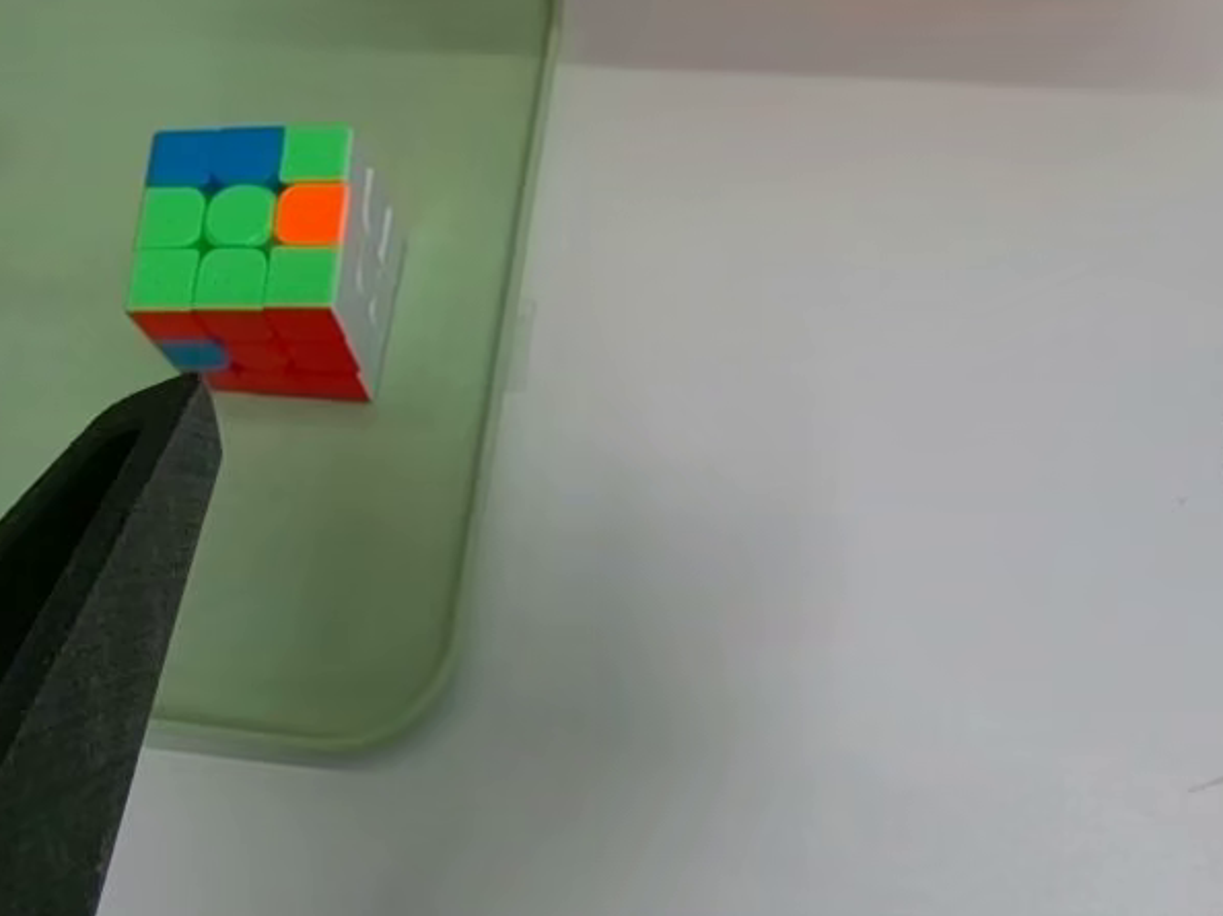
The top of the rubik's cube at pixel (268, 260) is six centimetres above the table.
